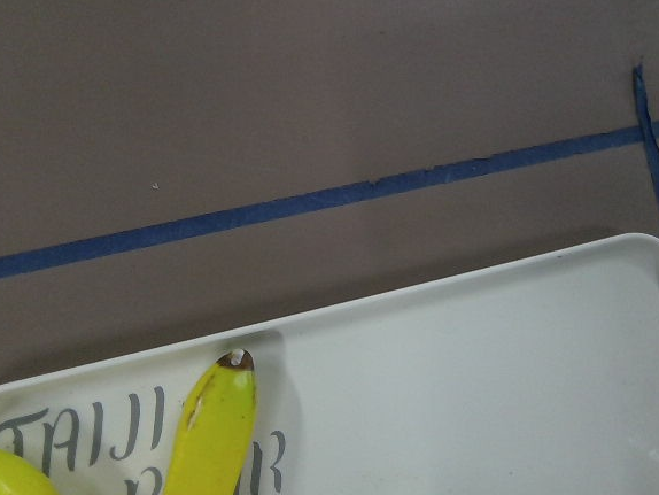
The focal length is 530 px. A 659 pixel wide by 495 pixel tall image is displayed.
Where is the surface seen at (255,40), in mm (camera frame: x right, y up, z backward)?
(-38, 107, -274)

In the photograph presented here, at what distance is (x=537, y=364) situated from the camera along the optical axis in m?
0.286

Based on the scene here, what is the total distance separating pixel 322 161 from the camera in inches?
10.89

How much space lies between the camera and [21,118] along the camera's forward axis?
0.841 feet

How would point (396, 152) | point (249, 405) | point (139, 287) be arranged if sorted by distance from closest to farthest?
point (249, 405) < point (139, 287) < point (396, 152)

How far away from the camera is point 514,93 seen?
29.4cm

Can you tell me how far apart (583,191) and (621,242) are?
1.36 inches

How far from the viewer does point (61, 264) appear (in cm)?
25.6

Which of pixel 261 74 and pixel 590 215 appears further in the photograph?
pixel 590 215

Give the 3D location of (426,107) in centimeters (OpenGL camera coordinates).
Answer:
(5.2, 7.5, -28.6)

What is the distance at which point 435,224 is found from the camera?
284 millimetres

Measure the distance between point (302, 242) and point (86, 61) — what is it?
0.454ft

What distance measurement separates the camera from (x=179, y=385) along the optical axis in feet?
0.852

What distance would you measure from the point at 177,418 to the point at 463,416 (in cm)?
14.5

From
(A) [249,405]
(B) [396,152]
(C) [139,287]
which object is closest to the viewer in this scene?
(A) [249,405]

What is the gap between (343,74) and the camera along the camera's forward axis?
28.0cm

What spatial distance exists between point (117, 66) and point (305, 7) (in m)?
0.100

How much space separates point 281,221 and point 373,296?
0.060 metres

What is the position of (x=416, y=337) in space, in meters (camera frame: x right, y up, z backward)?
(0.045, -0.047, -0.278)

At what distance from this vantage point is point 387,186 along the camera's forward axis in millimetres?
281

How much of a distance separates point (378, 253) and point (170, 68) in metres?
0.141

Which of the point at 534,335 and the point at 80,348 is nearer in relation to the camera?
the point at 80,348
